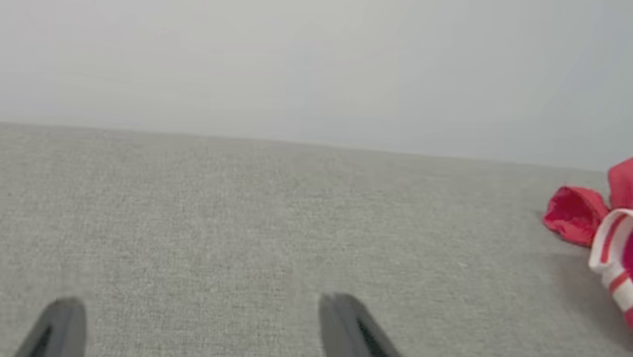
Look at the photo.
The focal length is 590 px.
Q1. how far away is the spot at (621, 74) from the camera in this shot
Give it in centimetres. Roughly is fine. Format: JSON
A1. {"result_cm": 65}

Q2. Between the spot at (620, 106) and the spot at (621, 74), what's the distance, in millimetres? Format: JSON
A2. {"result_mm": 34}

